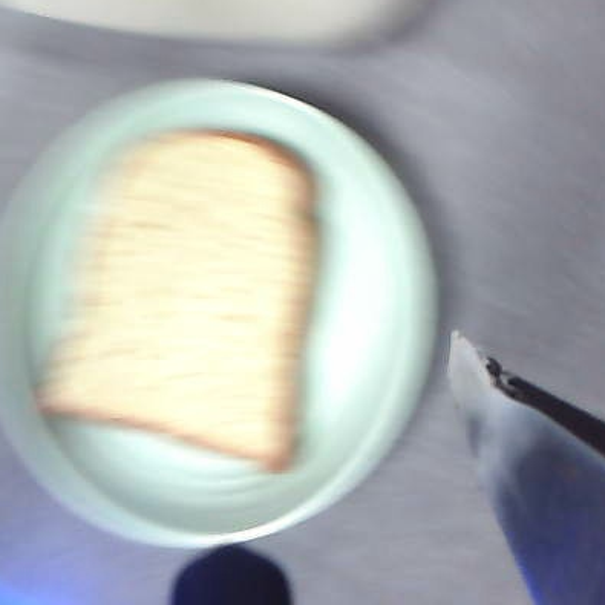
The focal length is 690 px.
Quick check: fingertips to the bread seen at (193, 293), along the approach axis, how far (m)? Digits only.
0.154

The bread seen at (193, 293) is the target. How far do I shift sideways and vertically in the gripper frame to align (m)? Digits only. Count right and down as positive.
-0.011, 0.059

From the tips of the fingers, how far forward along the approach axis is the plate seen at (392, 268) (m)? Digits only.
0.137

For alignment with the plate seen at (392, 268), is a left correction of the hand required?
nope

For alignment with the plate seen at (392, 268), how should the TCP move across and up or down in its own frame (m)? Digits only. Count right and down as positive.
0.069, 0.040

